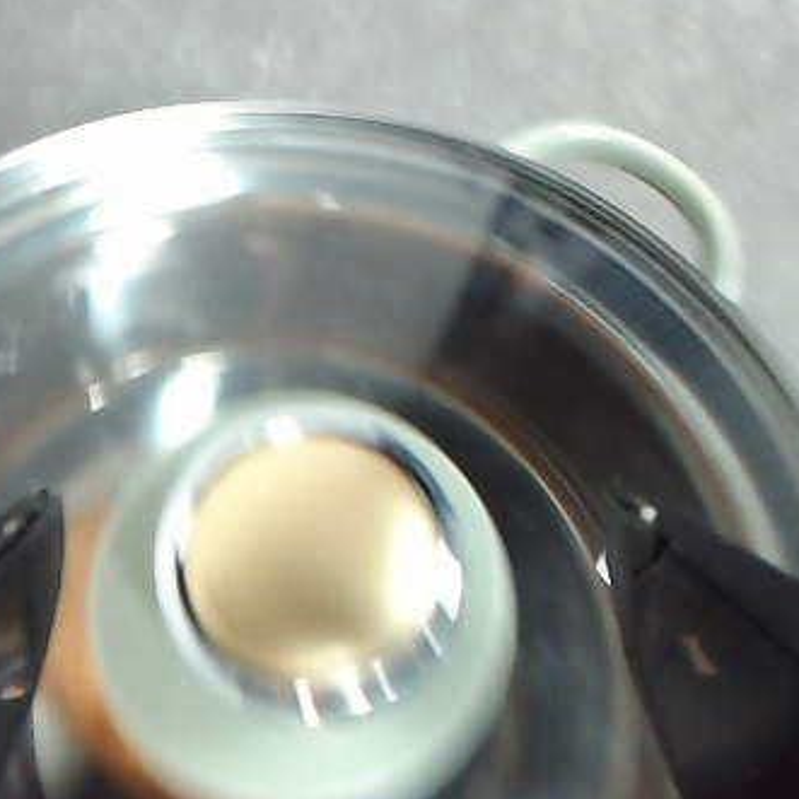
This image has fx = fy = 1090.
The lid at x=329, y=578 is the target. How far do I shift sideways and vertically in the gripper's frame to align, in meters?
The sideways and vertical offset from the gripper's axis to the lid at x=329, y=578 is 0.001 meters left and 0.024 meters down.
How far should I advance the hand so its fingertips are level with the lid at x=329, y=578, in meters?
The forward distance from the fingertips along the gripper's axis to the lid at x=329, y=578 is 0.023 meters.
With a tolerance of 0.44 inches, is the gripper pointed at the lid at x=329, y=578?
No
